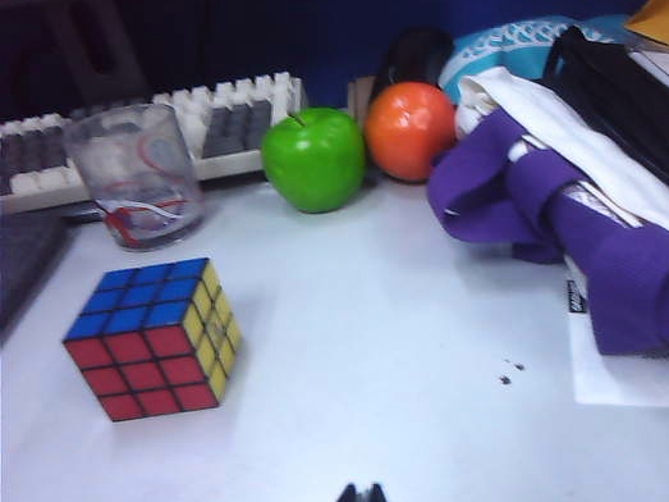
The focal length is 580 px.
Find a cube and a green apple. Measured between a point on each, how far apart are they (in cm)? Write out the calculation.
Cube: pixel (151, 342), depth ≈ 27.3 cm
Green apple: pixel (314, 147), depth ≈ 42.3 cm
Difference in the image plane ≈ 13.1 cm
Depth difference = 42.3 - 27.3 = 15.0 cm
Total distance = sqrt(difference in the image plane^2 + depth difference^2) = sqrt(13.1^2 + 15.0^2) = 19.9 cm
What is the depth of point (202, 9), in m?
0.573
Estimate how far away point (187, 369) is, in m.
0.284
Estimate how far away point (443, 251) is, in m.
0.393
